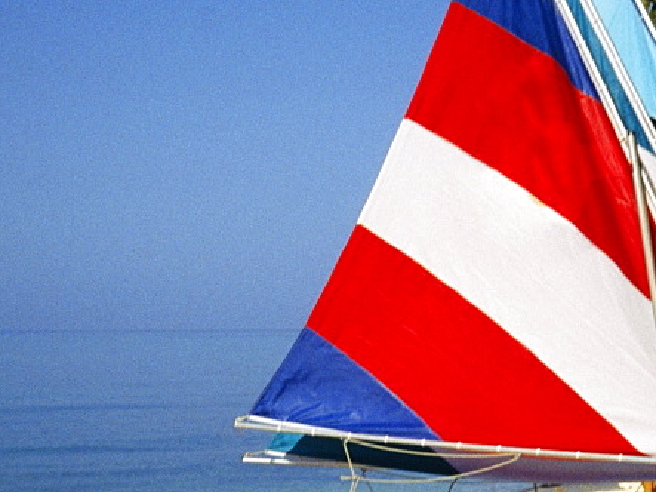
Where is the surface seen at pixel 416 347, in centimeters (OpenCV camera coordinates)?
(76, 87, 1066)

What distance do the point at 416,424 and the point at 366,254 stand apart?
1.66 m

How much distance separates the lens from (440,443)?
33.6 feet

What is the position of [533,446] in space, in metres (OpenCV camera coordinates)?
(1.65, 1.60, 9.92)

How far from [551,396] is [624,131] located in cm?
220

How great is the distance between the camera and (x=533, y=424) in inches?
393

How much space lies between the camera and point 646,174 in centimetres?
995

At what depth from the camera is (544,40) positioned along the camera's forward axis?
35.0 ft

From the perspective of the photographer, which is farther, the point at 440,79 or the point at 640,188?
the point at 440,79

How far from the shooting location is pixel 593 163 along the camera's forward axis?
10.2m

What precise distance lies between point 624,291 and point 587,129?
4.72 ft

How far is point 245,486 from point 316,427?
2850cm

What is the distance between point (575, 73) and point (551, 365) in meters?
2.49

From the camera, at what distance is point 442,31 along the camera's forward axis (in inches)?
445

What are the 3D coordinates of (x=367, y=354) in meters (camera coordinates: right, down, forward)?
(0.35, 0.95, 10.89)

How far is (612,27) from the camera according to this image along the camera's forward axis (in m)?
13.9

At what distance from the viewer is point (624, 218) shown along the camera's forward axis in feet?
32.8

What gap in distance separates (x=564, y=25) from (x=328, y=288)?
123 inches

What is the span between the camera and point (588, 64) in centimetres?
1028
